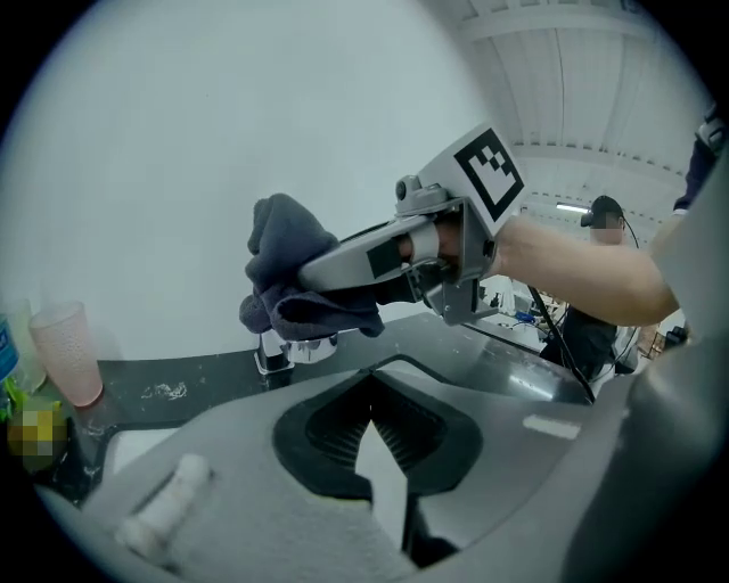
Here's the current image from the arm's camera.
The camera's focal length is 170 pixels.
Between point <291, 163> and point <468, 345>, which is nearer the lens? Point <291, 163>.
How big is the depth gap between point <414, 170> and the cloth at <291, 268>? 0.284m.
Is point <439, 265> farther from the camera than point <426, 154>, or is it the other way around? Point <426, 154>.
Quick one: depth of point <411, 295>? 0.176m.
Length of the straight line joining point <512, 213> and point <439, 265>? 0.067m.
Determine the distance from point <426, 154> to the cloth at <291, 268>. 0.538m.
